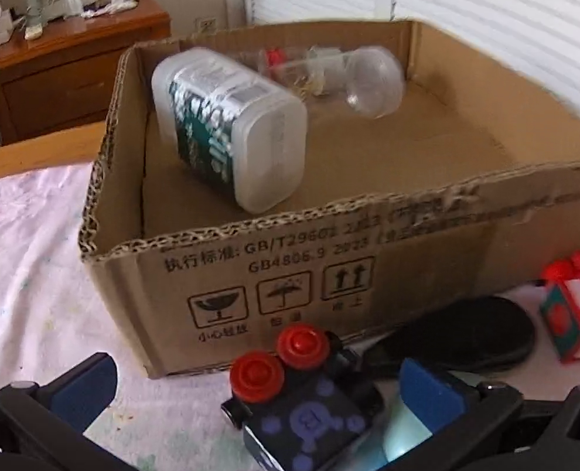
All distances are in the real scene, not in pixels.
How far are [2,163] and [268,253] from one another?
307 millimetres

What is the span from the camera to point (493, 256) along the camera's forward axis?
180 mm

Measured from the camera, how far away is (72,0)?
948 millimetres

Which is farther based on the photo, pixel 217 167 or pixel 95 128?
pixel 95 128

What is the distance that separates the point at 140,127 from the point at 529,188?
0.788 ft

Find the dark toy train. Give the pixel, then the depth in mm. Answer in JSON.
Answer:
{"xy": [304, 417], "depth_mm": 138}

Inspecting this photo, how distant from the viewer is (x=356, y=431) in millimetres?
135

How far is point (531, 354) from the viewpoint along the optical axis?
0.18 m

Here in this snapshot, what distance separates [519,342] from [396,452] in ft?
0.27

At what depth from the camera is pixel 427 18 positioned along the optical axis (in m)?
0.61

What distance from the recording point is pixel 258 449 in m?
0.13

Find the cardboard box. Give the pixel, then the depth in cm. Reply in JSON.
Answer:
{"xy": [381, 236], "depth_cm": 15.1}

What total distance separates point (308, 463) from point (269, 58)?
0.27 metres

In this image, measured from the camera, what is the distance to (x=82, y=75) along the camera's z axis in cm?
89.9

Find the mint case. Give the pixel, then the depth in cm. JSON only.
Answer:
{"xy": [400, 436], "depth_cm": 14.2}

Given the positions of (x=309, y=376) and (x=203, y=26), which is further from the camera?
(x=203, y=26)

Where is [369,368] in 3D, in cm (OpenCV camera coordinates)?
(3.3, 5.4, 17.2)

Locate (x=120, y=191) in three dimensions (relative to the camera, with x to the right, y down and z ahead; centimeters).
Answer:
(-7.5, -2.0, 18.4)

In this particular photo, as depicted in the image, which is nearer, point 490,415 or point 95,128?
point 490,415

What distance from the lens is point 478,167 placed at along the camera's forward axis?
0.872ft

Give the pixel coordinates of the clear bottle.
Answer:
(346, 81)
